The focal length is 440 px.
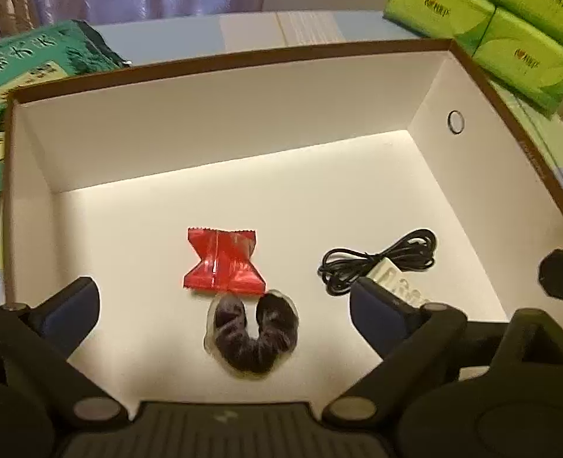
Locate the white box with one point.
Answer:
(31,180)

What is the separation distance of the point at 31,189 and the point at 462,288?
1.111ft

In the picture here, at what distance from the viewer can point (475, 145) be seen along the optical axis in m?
0.341

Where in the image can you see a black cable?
[411,253]

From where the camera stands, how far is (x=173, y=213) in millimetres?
334

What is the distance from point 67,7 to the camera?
1134 millimetres

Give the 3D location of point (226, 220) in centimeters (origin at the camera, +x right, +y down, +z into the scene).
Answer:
(-4.3, -0.6, 34.0)

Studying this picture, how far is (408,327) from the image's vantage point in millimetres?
108

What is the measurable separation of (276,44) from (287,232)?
237mm

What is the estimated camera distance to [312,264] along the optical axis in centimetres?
33.6

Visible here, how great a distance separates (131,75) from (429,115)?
0.883 ft

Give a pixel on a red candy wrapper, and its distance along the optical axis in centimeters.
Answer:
(223, 268), 28.2 centimeters

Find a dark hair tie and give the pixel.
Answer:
[253, 336]

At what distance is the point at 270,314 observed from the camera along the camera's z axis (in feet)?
0.911

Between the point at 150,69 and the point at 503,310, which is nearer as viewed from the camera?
the point at 150,69

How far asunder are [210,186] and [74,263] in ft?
0.408

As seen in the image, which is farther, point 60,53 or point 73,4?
point 73,4

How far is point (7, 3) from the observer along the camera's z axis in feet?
3.192

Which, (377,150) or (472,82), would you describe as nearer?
(472,82)

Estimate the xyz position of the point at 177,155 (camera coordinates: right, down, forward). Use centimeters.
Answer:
(-8.1, -5.7, 33.3)

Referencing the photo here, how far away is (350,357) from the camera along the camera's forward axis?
305 millimetres
